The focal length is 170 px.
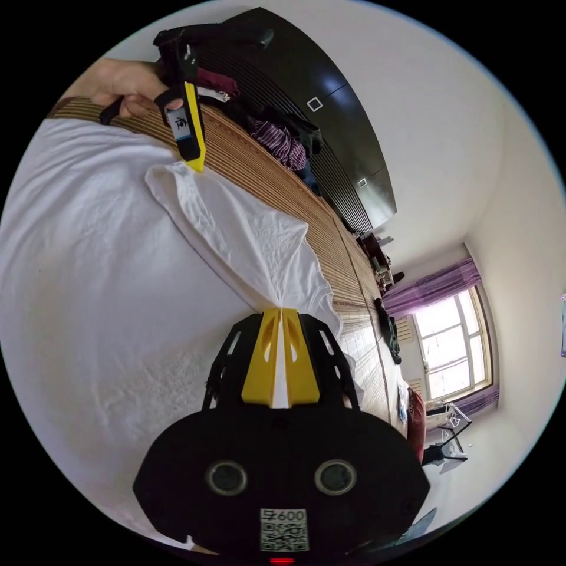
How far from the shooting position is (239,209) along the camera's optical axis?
25.3cm

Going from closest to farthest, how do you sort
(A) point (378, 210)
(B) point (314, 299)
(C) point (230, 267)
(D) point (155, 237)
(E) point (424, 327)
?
(D) point (155, 237)
(C) point (230, 267)
(B) point (314, 299)
(A) point (378, 210)
(E) point (424, 327)

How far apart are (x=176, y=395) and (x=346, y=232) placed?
1.472m

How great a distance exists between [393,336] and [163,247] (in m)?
1.376

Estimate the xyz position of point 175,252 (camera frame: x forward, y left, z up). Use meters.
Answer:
(0.157, 0.113, 0.041)

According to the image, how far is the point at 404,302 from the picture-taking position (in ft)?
11.536

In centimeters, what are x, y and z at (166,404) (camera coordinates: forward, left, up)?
(9.9, 9.4, -9.5)

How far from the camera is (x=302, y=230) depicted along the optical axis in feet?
1.416

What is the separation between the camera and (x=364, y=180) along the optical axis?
127.0 cm

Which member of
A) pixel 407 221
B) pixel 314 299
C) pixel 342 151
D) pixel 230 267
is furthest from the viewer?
pixel 407 221

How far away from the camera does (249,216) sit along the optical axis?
0.273 meters

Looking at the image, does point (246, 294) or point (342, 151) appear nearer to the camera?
point (246, 294)

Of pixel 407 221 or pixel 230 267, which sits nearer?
pixel 230 267

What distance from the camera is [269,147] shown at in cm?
53.0

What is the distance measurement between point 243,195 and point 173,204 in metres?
0.154

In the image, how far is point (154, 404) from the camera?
0.299ft

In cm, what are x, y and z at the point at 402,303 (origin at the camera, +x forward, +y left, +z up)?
(352.6, -310.8, -32.6)

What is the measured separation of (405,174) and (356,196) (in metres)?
0.778

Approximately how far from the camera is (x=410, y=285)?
11.529 ft

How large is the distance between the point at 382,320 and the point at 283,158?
1.106 metres

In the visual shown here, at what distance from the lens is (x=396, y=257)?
301.0cm

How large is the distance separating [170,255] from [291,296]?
8.14 inches

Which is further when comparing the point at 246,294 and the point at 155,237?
the point at 246,294
